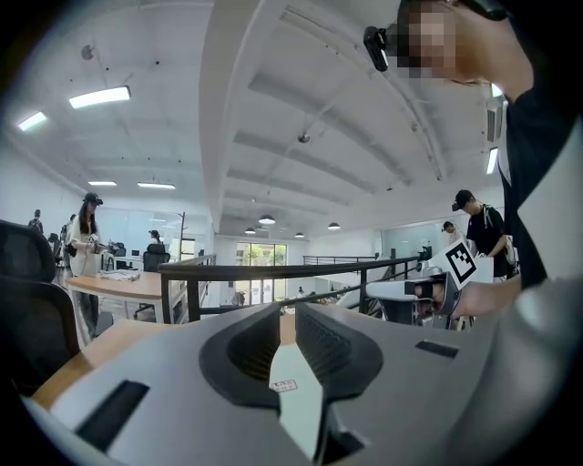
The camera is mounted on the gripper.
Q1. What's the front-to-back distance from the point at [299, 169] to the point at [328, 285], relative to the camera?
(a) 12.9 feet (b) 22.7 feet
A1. (a) 12.9 feet

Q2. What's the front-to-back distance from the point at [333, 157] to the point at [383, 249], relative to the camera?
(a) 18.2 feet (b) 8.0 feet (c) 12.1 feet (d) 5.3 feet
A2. (b) 8.0 feet

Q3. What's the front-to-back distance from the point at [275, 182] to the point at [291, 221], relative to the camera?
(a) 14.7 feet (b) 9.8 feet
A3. (b) 9.8 feet

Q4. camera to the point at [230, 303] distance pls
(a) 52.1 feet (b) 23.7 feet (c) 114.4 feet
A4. (b) 23.7 feet

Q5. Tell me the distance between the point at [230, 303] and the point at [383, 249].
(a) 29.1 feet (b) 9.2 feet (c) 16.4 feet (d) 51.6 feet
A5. (a) 29.1 feet

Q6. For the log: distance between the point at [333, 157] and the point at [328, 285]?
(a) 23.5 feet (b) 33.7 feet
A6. (a) 23.5 feet

